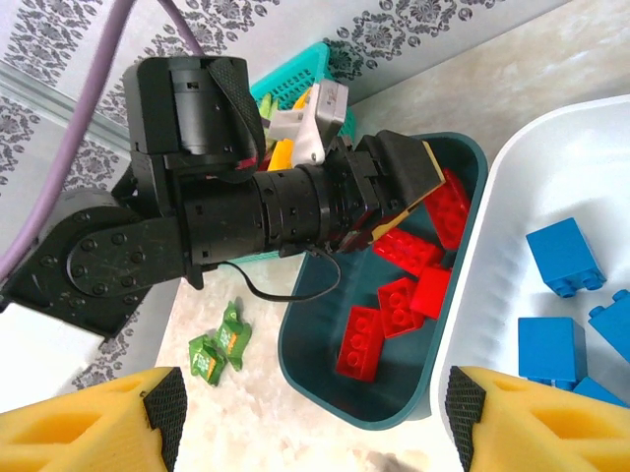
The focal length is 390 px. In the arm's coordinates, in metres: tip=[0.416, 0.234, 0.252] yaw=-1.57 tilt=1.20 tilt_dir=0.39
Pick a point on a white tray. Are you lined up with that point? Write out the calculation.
White tray: pixel (551, 167)
Going straight down, the gripper lands at: (585, 448)
Offset right in the picture ≈ 0.048 m (measured parallel to the ground, though from here the point appears left of the landing spot)
Offset up in the picture ≈ 0.193 m
Picture right, in the arm's axes = (cos(yaw), sin(yaw)) = (cos(-1.57), sin(-1.57)) = (0.001, -1.000)
Picture up, in the arm's axes = (-sin(yaw), cos(yaw)) = (1.000, 0.001)
Move = offset right × picture right + offset up × picture up = 0.048 × (0.001, -1.000) + 0.193 × (1.000, 0.001) = (0.193, -0.048) m
Goal = tip + move = (0.416, 0.234) + (0.193, -0.048) = (0.609, 0.186) m
Length of the move = √(0.193² + (-0.048)²) = 0.199 m
Lined up (within 0.02 m)? 0.199 ≥ 0.02, so no
